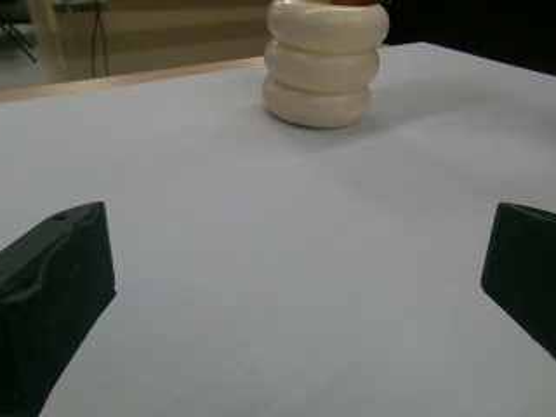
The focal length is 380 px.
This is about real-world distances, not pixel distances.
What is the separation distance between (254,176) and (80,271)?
199mm

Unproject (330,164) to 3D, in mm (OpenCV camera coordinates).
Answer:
(40, -34, 294)

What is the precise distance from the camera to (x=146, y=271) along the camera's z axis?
18.7 cm

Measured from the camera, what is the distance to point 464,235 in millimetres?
236

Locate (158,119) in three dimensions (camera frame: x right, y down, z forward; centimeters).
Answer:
(-10.9, -8.2, 33.8)

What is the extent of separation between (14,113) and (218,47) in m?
1.400

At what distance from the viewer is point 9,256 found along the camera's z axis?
6.4cm

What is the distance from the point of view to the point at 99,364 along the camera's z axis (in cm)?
14.5

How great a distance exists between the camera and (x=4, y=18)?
9.195ft

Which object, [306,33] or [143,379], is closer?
[143,379]

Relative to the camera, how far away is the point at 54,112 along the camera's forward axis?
0.332 metres

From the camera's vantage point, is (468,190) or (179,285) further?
(468,190)

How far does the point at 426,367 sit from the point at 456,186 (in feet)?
0.532

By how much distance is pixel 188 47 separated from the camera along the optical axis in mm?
1529

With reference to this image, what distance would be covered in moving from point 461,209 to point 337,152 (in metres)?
0.102

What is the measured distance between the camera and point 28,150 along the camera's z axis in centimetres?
27.3

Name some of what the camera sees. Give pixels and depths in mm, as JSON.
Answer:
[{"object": "cup", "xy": [324, 65], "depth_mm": 310}]
